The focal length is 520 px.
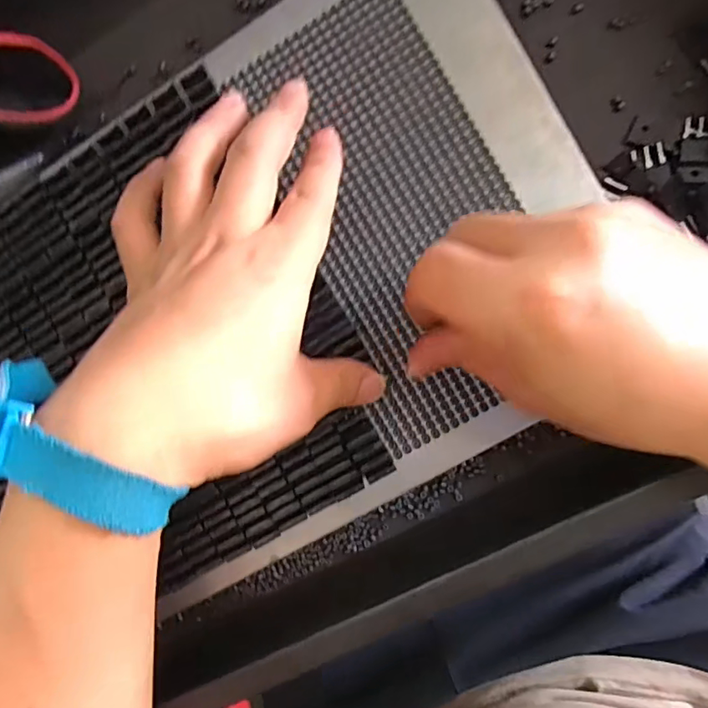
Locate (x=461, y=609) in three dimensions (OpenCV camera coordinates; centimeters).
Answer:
(7.6, 18.5, 36.1)

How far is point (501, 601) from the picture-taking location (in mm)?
361

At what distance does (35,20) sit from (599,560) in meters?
0.470

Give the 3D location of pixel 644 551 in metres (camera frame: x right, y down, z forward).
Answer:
(0.200, 0.140, 0.371)

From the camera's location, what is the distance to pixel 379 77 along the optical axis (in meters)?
0.284

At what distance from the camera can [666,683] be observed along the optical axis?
0.341m

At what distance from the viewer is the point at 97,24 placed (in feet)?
0.987

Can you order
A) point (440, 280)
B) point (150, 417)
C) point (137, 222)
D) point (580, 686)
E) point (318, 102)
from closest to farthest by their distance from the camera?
point (150, 417) → point (440, 280) → point (137, 222) → point (318, 102) → point (580, 686)

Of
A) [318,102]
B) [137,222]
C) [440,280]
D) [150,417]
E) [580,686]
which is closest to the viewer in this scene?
[150,417]

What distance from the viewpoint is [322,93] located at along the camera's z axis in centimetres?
28.5

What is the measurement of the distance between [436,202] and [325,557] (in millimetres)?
200

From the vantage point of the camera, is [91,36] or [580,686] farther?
[580,686]

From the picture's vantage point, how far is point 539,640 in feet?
1.159

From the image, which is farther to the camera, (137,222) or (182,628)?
(182,628)

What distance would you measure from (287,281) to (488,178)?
5.43 inches

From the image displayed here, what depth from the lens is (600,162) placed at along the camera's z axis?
0.293 meters

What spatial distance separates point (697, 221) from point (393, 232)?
145 mm

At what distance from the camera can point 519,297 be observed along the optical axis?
0.563 ft

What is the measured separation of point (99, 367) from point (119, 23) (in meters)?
0.239

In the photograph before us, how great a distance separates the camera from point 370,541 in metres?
0.286

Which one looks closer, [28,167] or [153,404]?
[153,404]

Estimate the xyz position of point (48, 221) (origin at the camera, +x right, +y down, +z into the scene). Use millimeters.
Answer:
(-155, -65, 258)

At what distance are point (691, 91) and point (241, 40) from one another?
0.743ft
